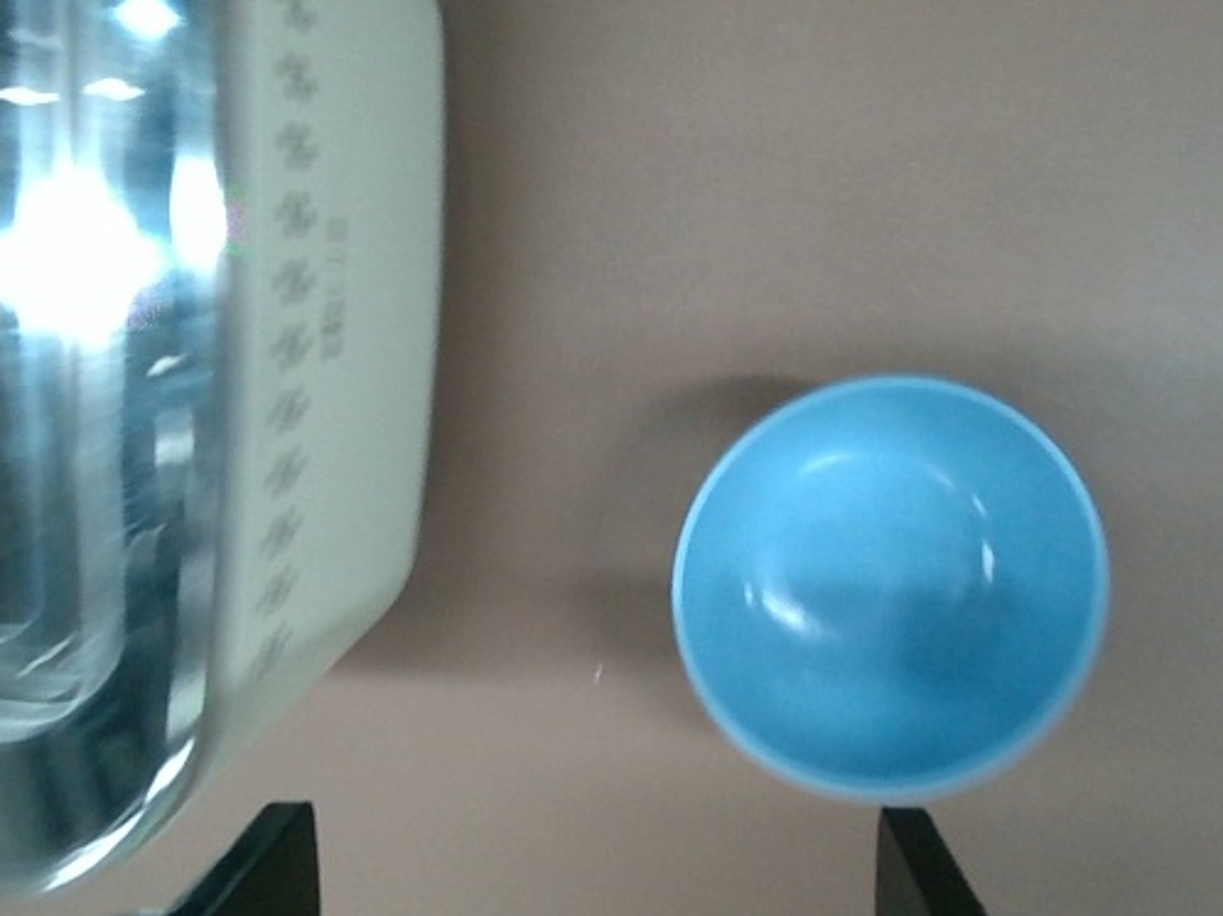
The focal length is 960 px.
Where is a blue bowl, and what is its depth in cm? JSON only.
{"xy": [890, 580], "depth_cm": 33.6}
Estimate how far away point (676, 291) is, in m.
0.333
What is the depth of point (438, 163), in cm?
30.4
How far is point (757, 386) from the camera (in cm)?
33.9
